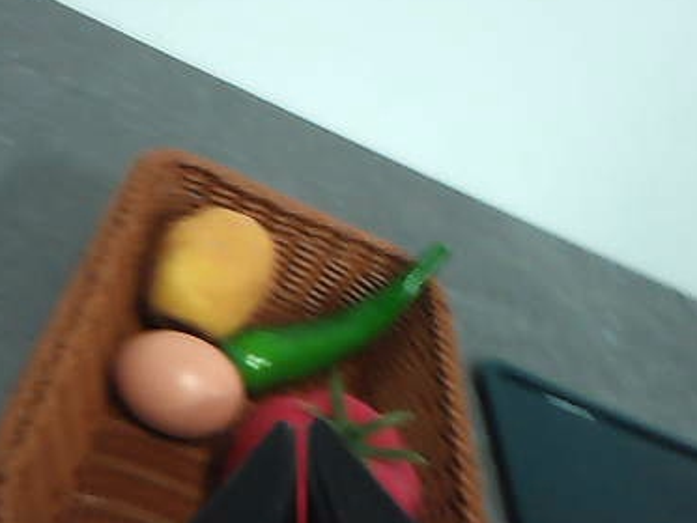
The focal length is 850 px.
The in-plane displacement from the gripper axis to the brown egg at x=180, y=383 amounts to 5.2 centimeters to the left and 11.1 centimeters down.
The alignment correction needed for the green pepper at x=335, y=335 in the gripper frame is 1.7 centimeters to the right and 13.2 centimeters down.
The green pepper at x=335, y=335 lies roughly 32.6 centimeters from the fingertips.
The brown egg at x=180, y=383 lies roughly 24.3 centimeters from the fingertips.
